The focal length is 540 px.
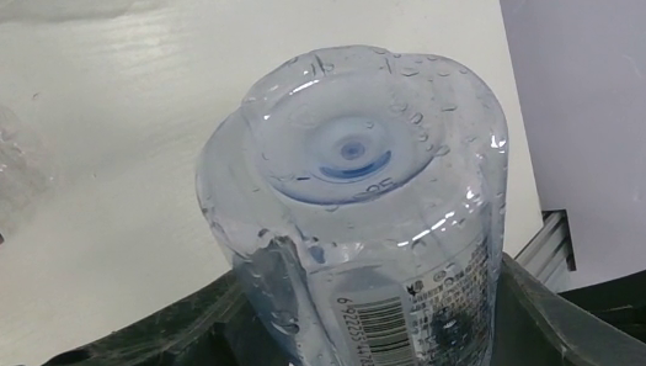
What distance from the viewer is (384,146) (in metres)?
0.10

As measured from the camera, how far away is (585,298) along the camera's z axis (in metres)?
0.18

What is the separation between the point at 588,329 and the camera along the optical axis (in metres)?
0.08

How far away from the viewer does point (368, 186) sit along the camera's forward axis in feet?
0.31

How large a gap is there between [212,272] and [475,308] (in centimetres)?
25.8

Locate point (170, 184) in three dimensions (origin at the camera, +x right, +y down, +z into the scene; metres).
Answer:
(-0.087, 0.001, 0.329)

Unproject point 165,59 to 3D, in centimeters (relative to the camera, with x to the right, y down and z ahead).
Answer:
(-8.9, -7.1, 32.9)

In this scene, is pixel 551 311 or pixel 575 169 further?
pixel 575 169

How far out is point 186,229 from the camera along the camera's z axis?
0.34 meters

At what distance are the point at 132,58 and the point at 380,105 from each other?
246 millimetres

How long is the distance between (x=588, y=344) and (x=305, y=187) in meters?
0.05

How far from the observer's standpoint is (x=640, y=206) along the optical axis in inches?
24.46

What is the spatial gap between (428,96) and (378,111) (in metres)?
0.01

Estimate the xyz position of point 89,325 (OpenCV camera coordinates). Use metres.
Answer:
(-0.120, 0.075, 0.298)

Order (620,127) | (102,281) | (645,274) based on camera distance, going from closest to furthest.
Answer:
1. (645,274)
2. (102,281)
3. (620,127)

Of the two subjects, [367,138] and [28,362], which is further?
[28,362]

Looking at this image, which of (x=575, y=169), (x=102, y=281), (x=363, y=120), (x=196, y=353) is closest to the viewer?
(x=196, y=353)

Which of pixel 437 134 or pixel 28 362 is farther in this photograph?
pixel 28 362

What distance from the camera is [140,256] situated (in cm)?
31.6

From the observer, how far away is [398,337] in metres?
0.10

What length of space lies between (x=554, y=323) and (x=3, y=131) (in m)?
0.27

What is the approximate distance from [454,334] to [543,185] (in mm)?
649

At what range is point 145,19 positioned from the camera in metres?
0.32
